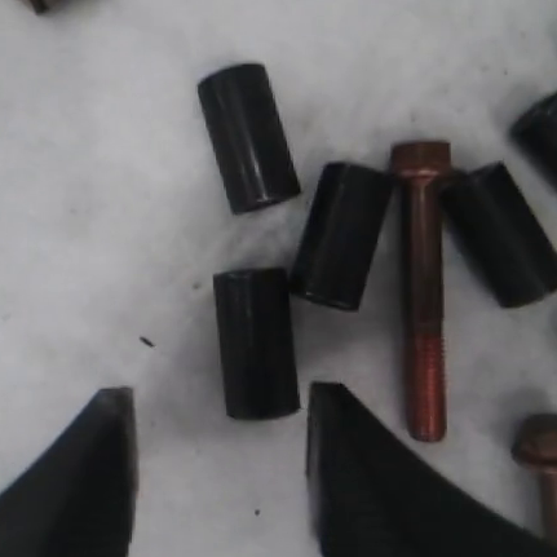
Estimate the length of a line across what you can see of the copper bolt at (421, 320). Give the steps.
Physical size ~ 7.9 cm
Endpoints: (421, 141), (421, 440)
Size in the image = 440 - 141 = 299 px
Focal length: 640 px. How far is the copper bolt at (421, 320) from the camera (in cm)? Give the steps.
Depth = focal length * physical size / size in the image = 640 * 7.9 / 299 = 16.9 cm
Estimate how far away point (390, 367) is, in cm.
17.8
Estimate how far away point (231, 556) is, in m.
0.167
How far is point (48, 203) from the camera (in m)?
0.172
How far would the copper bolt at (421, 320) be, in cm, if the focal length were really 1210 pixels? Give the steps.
Depth = focal length * physical size / size in the image = 1210 * 7.9 / 299 = 32.0 cm
